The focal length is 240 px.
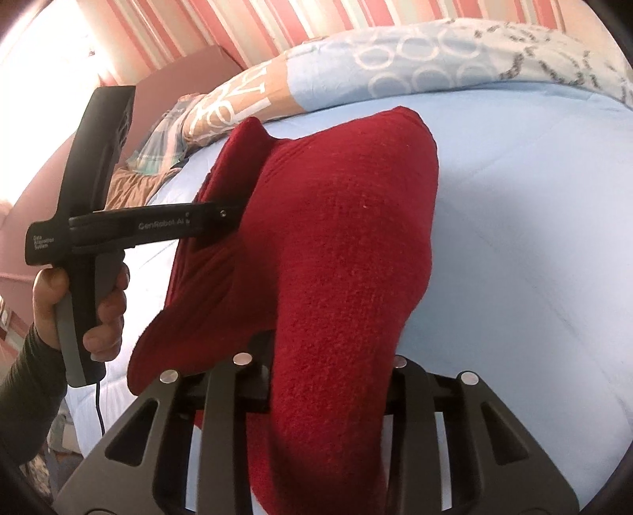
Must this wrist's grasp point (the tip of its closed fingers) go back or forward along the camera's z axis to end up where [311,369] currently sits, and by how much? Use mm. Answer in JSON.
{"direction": "back", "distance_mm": 62}

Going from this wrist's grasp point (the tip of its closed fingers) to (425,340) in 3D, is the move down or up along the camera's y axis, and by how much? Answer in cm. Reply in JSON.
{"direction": "down", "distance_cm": 2.1}

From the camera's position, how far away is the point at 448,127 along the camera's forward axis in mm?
294

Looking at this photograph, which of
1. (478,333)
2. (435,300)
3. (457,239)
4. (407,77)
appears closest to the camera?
(478,333)

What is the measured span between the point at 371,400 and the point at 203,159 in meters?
0.851

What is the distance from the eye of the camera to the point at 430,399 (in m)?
0.057

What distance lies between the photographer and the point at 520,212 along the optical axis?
165 millimetres

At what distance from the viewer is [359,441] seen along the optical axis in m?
0.055

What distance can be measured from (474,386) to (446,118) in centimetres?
39.9

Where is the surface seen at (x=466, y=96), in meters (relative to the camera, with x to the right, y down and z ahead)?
(0.295, -0.309, 0.339)

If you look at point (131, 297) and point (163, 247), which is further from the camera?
point (163, 247)

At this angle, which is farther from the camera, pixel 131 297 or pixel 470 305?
pixel 131 297

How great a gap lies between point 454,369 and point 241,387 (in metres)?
0.126

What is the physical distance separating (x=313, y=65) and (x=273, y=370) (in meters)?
0.652

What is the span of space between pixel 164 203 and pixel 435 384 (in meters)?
0.756

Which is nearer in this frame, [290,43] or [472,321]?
[472,321]

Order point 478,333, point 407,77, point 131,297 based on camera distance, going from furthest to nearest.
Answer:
1. point 407,77
2. point 131,297
3. point 478,333

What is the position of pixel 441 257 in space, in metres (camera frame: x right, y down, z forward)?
(0.099, 0.003, 0.176)

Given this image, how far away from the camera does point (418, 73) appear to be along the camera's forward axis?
0.379 meters

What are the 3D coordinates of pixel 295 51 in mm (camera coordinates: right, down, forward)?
(-61, -587, 529)

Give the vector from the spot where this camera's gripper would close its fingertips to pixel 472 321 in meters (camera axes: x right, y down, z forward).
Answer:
(0.104, 0.009, 0.007)

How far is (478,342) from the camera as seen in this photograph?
0.126m

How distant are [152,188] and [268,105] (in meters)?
0.544

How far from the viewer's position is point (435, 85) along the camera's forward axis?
15.18 inches

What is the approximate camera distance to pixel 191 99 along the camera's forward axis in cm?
95.0

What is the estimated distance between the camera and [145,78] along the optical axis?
83.6 cm

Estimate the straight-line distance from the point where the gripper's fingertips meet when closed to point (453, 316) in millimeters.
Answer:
94
